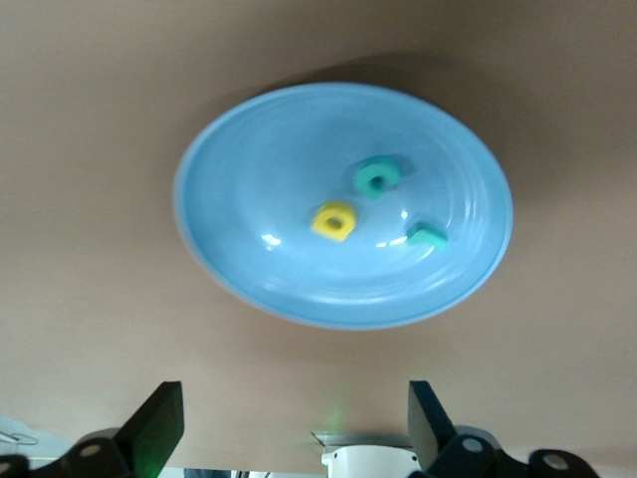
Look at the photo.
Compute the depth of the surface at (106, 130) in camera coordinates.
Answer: 8.9 in
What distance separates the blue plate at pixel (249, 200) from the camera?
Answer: 9.5 in
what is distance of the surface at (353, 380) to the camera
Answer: 17.2 in
